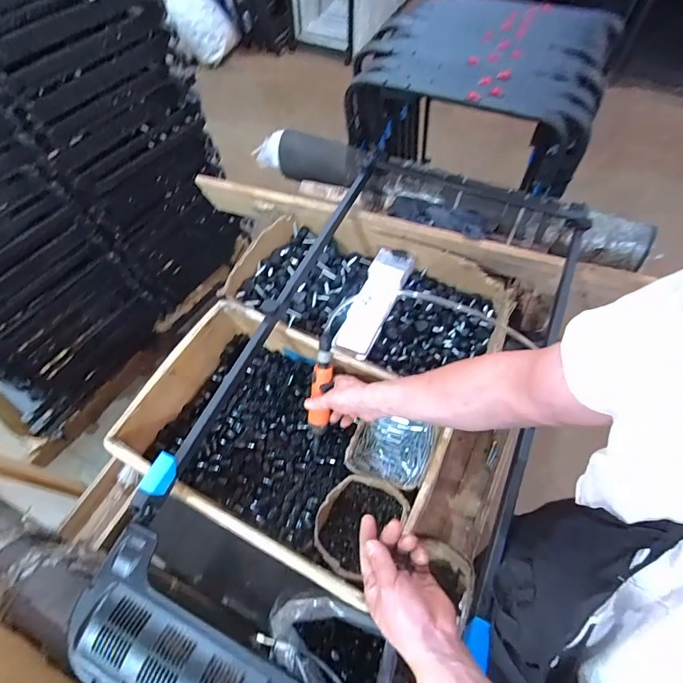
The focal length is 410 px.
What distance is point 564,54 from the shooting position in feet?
2.80

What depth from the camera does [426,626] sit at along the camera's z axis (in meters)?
0.44

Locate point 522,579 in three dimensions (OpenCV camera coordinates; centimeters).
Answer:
(19.5, 25.6, 44.1)

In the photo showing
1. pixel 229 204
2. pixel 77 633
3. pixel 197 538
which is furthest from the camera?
pixel 229 204

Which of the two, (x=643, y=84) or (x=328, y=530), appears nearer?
(x=328, y=530)

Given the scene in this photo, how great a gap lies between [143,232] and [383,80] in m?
1.25

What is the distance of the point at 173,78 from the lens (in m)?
1.32

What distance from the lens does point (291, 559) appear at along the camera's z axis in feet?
1.97

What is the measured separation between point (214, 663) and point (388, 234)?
0.82m

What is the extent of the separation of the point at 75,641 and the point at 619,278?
109.2cm

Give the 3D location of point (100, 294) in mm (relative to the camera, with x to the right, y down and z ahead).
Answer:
(-885, -172, 1503)

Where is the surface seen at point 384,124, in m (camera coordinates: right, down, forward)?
(0.118, -0.602, 1.136)

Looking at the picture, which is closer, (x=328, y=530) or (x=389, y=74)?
(x=328, y=530)

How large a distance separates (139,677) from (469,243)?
900 mm

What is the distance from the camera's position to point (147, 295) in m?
1.49

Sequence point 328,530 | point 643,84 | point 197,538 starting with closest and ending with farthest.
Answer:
point 328,530
point 197,538
point 643,84

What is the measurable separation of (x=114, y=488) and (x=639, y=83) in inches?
112.23

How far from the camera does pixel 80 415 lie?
5.179 ft

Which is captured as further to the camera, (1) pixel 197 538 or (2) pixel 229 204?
(2) pixel 229 204

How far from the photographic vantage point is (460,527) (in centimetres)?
81.7

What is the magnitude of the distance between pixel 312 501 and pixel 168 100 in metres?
1.38

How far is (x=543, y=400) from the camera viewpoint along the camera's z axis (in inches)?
16.82

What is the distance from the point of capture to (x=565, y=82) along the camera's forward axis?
810 mm
